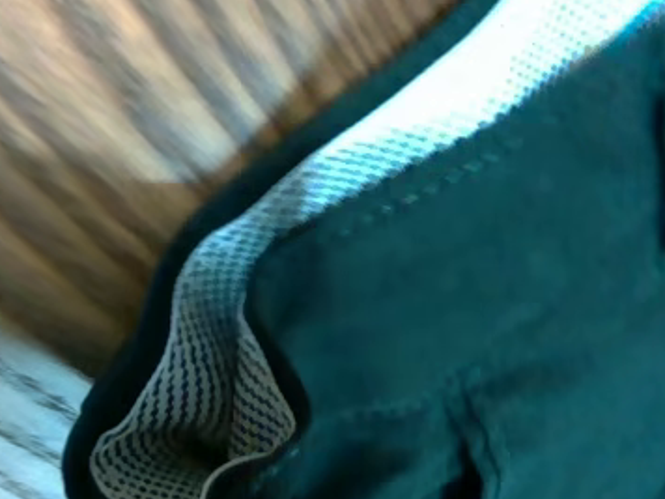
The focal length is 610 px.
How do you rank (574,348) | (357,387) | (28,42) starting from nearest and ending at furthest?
(28,42)
(357,387)
(574,348)

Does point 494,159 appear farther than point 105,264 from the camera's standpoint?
Yes

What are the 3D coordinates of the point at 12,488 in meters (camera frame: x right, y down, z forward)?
(-0.048, 0.036, 0.083)

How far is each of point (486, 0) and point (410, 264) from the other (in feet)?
0.121

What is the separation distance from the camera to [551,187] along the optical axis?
104 mm

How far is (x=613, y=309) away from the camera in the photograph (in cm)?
13.5

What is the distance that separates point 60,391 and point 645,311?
0.407 ft

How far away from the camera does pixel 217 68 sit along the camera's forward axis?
6.9cm

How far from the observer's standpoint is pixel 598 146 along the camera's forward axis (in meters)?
0.106

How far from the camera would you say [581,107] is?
9.9 centimetres

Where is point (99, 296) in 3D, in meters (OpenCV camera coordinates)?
(-0.030, 0.006, 0.075)

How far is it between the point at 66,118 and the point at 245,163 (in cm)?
2.2

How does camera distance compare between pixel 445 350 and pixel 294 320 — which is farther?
pixel 445 350

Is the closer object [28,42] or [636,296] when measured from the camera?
[28,42]

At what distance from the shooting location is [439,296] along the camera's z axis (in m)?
0.101

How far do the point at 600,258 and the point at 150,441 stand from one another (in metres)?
0.089

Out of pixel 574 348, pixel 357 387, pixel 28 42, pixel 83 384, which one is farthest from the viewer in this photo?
pixel 574 348

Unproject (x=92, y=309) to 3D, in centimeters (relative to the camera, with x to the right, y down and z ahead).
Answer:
(-3.1, 0.8, 7.6)

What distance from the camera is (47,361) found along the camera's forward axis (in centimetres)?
7.6

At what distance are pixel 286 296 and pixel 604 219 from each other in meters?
0.064

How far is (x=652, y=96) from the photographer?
10.6 cm

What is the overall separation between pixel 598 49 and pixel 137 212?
0.230 ft

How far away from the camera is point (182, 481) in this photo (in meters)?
0.086
